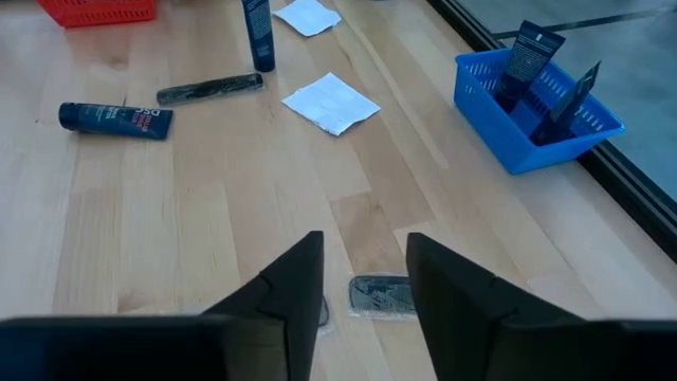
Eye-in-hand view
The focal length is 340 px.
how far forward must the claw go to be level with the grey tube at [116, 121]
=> 10.4 inches
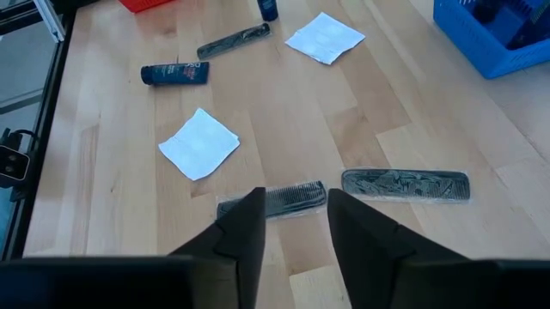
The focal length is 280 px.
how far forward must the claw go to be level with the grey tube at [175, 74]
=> 13.7 inches
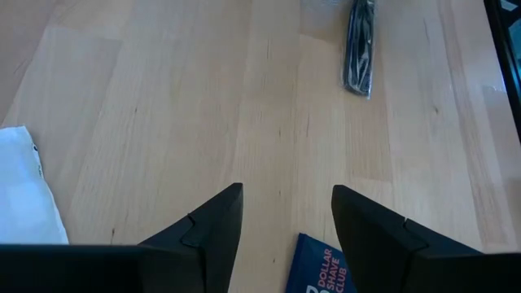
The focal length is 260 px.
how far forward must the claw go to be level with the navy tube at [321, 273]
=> 1.6 inches
